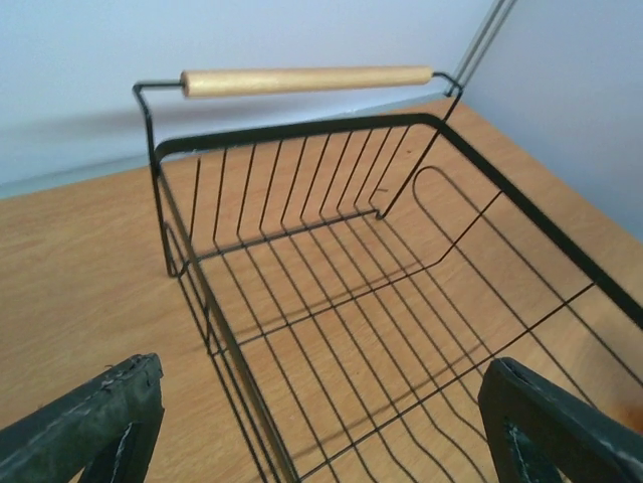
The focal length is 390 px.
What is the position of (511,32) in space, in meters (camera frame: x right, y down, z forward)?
(0.369, -0.391, 0.741)

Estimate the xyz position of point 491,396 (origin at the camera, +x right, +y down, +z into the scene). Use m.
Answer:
(0.039, 0.036, 0.088)

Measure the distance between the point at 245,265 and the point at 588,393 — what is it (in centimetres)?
40.7

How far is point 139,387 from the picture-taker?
0.08 meters

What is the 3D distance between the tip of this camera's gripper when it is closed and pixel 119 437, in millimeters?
45

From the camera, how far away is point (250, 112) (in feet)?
1.86

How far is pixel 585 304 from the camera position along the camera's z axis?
52.7 cm

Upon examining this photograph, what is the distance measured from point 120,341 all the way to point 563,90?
80.1cm

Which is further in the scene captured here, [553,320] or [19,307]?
[553,320]

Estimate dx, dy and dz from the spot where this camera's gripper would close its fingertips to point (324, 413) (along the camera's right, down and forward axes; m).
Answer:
(0.005, 0.121, 0.253)

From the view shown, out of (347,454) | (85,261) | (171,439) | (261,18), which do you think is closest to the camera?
(171,439)

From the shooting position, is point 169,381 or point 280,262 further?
point 280,262

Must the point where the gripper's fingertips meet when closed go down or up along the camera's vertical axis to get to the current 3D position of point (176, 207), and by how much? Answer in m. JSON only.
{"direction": "up", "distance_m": 0.054}

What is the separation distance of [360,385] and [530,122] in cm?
65.7

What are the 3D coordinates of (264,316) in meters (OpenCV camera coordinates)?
(-0.053, 0.078, 0.393)

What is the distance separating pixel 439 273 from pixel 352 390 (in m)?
0.20

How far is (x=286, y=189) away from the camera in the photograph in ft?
1.70

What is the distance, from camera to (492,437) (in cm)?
8.8

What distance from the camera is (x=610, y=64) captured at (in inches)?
25.32

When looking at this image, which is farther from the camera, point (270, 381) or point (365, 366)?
point (365, 366)

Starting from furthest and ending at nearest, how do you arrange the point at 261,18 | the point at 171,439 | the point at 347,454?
the point at 261,18 → the point at 347,454 → the point at 171,439

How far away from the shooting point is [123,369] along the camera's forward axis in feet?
0.27

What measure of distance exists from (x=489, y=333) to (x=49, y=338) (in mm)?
444

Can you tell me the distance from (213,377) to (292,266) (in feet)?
0.48

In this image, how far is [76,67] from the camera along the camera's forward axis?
15.04 inches

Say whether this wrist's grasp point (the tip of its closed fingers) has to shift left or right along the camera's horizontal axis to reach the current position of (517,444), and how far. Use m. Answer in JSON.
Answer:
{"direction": "right", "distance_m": 0.040}

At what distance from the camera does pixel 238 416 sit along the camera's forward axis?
0.33 meters
